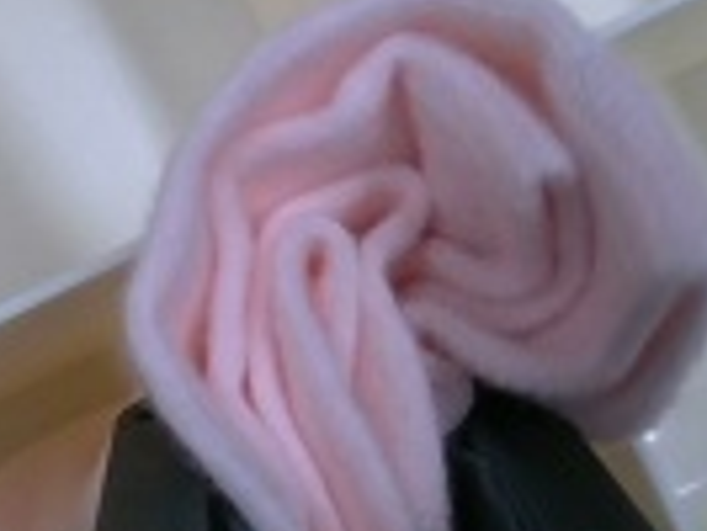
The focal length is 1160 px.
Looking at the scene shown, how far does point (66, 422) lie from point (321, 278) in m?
0.060

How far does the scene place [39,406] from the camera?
0.137m

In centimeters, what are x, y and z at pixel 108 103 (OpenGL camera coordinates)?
(-3.1, 2.0, -14.5)

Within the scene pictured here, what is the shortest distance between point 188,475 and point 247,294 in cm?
1.4

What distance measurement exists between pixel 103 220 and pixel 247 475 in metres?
0.068

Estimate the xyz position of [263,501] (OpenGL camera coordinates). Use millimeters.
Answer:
(-7, -17, -82)

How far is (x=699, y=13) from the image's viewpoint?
121 mm

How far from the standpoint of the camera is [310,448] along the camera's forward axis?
3.35 inches

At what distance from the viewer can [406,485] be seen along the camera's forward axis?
0.086 m

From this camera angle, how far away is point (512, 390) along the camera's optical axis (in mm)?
94

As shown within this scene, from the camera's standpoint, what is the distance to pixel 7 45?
0.472 ft

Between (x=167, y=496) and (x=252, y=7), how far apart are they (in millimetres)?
85

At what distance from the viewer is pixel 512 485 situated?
0.270 ft

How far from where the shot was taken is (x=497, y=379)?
0.304 feet
